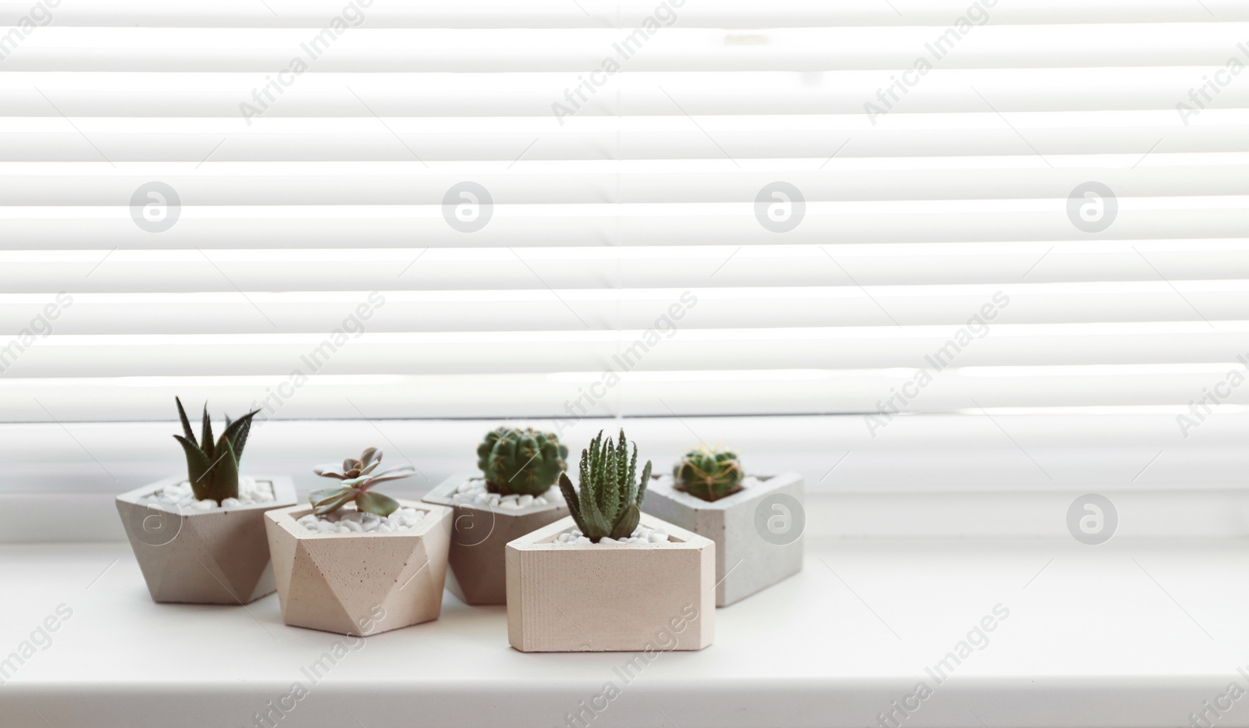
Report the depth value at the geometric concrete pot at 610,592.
77.0 cm
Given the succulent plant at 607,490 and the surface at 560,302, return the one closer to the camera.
the succulent plant at 607,490
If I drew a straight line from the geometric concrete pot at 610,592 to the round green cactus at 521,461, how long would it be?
12.4 cm
